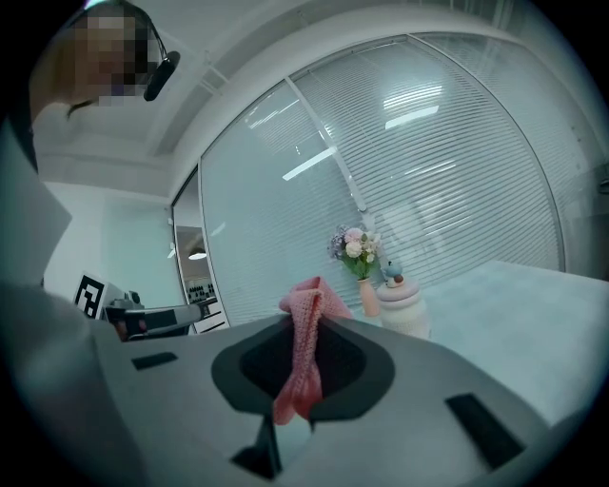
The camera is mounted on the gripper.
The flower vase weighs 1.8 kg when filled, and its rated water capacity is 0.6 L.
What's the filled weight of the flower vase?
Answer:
The flower vase weighs 1.8 kg when filled.
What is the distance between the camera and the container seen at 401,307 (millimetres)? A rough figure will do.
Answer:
163 millimetres
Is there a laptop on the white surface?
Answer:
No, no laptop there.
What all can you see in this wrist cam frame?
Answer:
A pink cloth in the gripper, a vase of flowers, a white jar with a blue figure on its lid, a white tabletop, glass panels with blinds, a black-and-white marker and a person with a blurred face.
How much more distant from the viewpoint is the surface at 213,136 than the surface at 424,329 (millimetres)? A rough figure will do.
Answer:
907 millimetres
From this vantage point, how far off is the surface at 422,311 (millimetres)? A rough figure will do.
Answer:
156 millimetres
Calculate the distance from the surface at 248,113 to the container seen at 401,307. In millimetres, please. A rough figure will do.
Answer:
1458 millimetres
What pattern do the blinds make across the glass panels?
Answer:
Thin horizontal lines
